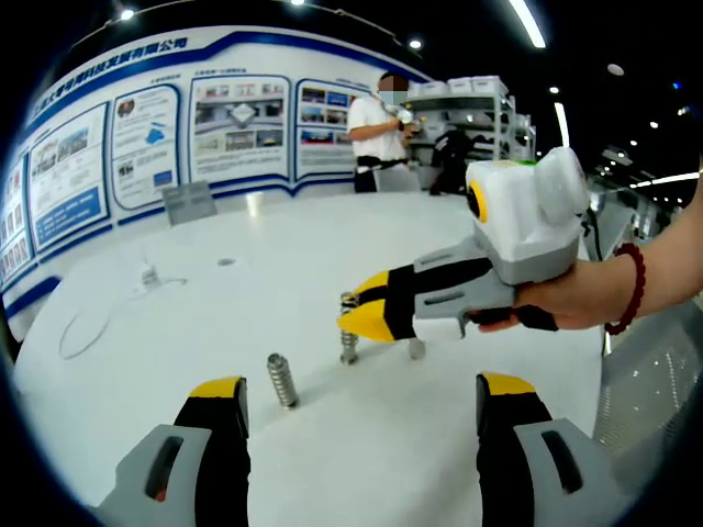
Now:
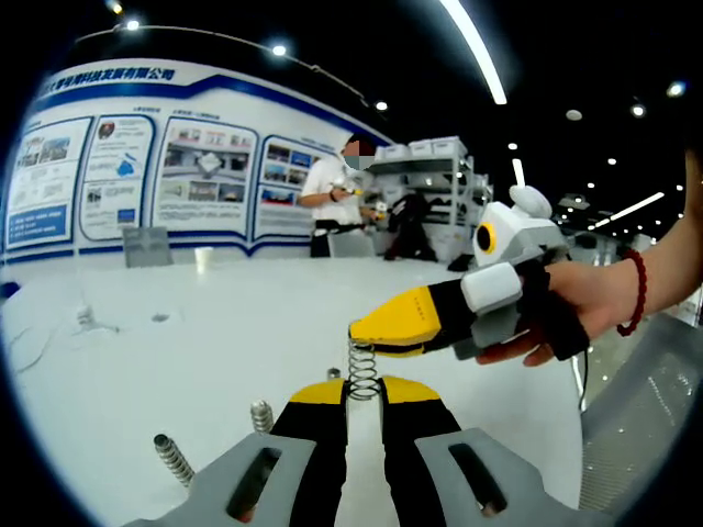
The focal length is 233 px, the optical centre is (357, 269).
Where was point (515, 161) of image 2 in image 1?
[557, 105]
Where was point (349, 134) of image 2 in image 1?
[384, 72]
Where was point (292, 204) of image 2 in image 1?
[333, 143]
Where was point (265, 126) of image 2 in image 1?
[295, 72]
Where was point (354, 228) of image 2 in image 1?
[397, 164]
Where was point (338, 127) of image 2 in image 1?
[373, 66]
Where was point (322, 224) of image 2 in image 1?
[364, 161]
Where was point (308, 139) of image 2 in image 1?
[342, 80]
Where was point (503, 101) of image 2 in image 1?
[542, 46]
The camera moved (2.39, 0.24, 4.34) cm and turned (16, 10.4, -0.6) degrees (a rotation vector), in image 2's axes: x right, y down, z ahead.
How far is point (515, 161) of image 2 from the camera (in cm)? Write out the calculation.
In image 1: (557, 105)
Lens distortion: too large to triangulate
Depth ≈ 342.3 cm
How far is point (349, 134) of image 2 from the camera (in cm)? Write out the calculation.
In image 1: (384, 72)
Lens distortion: too large to triangulate
Depth ≈ 275.1 cm
